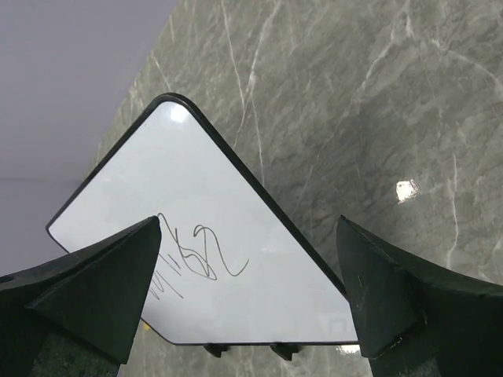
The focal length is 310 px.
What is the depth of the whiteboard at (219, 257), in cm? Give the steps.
Actual size ≈ 29.7 cm
Opposite edges: (106, 156), (315, 343)
Size in pixels = √((315 − 106)² + (343 − 156)²) = 280 px
Distance = focal length × actual size / size in pixels = 310 × 29.7 / 280 = 32.9 cm
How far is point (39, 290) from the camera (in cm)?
6.9
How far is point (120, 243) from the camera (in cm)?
10.8
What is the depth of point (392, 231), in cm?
31.2
